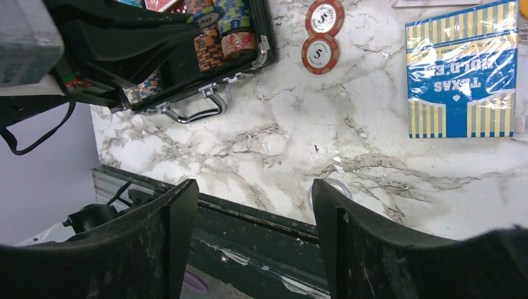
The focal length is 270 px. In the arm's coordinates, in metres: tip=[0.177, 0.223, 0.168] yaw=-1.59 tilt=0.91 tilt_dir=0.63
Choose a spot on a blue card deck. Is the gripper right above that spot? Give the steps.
Blue card deck: at (462, 71)
Spot straight below the gripper: (357, 145)
Error right in the picture ≈ 0.081 m
Error up in the picture ≈ 0.065 m
Picture right, in the arm's axes = (cos(yaw), sin(yaw)) = (cos(-1.59), sin(-1.59)) = (-0.019, -1.000)
Picture up, in the arm's axes = (-sin(yaw), cos(yaw)) = (1.000, -0.019)
Move = error right × picture right + error up × picture up = 0.081 × (-0.019, -1.000) + 0.065 × (1.000, -0.019) = (0.063, -0.082) m
Goal = tip + move = (0.177, 0.223) + (0.063, -0.082) = (0.240, 0.141) m
Distance to move = √(0.063² + (-0.082)²) = 0.103 m
Lined up (within 0.02 m)? 0.103 ≥ 0.02, so no
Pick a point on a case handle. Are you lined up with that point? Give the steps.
Case handle: at (203, 115)
Spot straight below the gripper: (357, 145)
Error right in the picture ≈ -0.218 m
Error up in the picture ≈ 0.025 m
Picture right, in the arm's axes = (cos(yaw), sin(yaw)) = (cos(-1.59), sin(-1.59)) = (-0.019, -1.000)
Picture up, in the arm's axes = (-sin(yaw), cos(yaw)) = (1.000, -0.019)
Move = error right × picture right + error up × picture up = -0.218 × (-0.019, -1.000) + 0.025 × (1.000, -0.019) = (0.029, 0.218) m
Goal = tip + move = (0.177, 0.223) + (0.029, 0.218) = (0.206, 0.441) m
Distance to move = √(0.029² + 0.218²) = 0.220 m
Lined up (within 0.02 m)? 0.220 ≥ 0.02, so no
